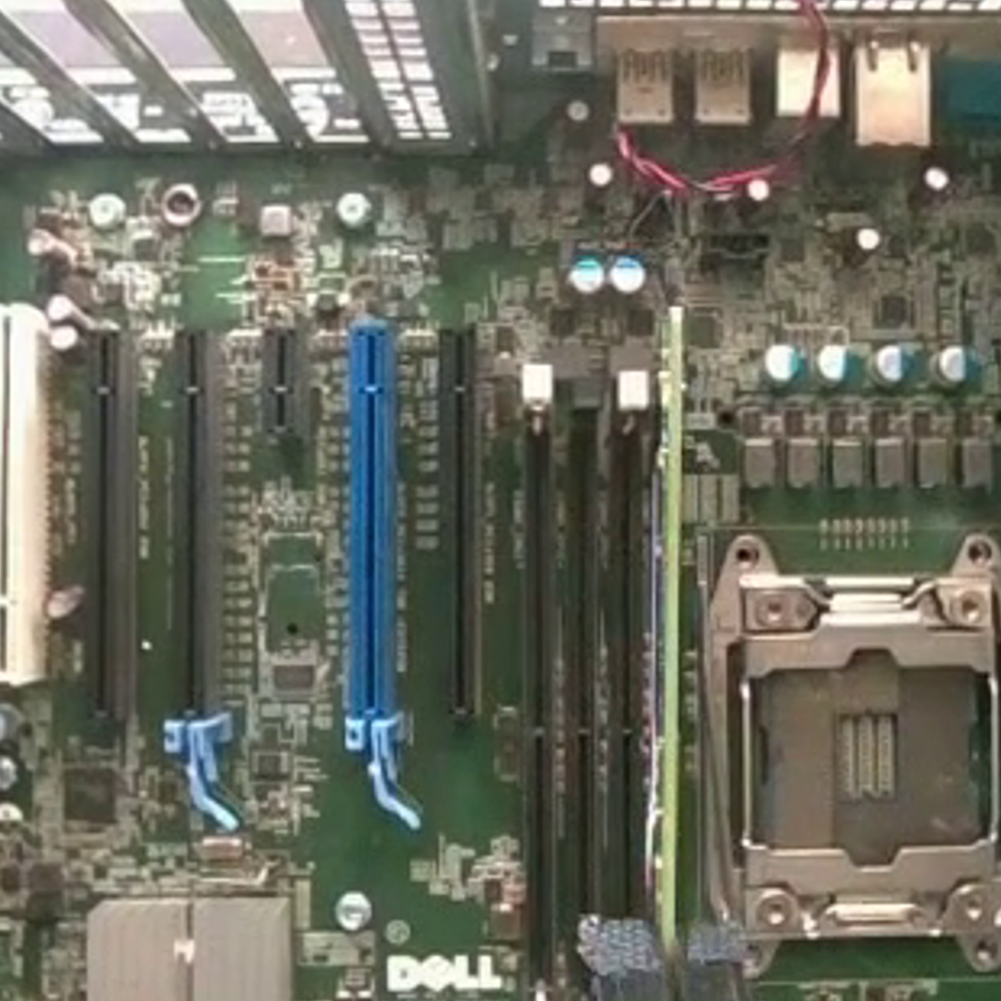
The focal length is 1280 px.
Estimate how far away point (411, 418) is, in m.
0.31
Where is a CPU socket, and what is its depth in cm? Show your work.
Location: (866, 815)
Edges: (863, 936), (868, 574)
Size in the image = √((868 - 863)² + (936 - 574)²) = 362 px
True size ≈ 8.5 cm
Distance from the camera = focal length × true size / size in the image = 1280 × 8.5 / 362 = 30.1 cm
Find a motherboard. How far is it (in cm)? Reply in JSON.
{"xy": [434, 563], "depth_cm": 30.4}
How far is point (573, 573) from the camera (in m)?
0.30
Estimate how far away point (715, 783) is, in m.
0.30
